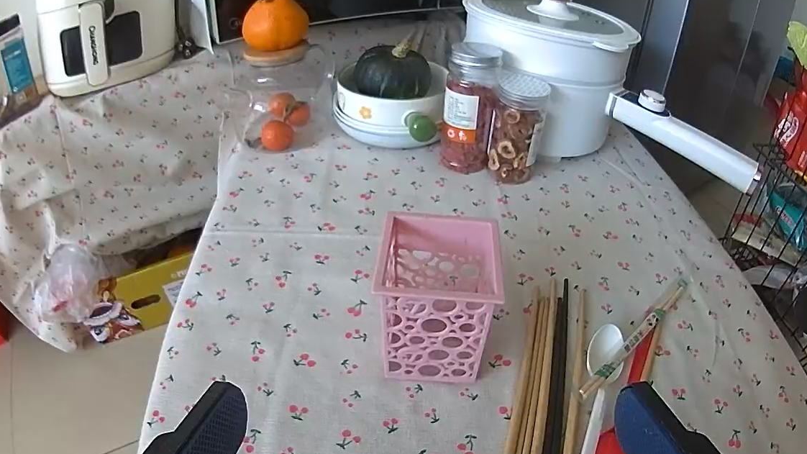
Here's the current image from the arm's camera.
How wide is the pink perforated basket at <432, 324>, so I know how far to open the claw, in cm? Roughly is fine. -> 7cm
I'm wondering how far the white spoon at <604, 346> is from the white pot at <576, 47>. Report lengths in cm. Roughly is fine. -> 32cm
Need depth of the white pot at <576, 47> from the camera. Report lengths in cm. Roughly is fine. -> 43cm
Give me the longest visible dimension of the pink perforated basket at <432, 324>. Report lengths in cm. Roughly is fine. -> 12cm
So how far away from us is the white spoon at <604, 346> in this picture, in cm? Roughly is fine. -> 35cm
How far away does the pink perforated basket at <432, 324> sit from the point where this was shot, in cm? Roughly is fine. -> 28cm
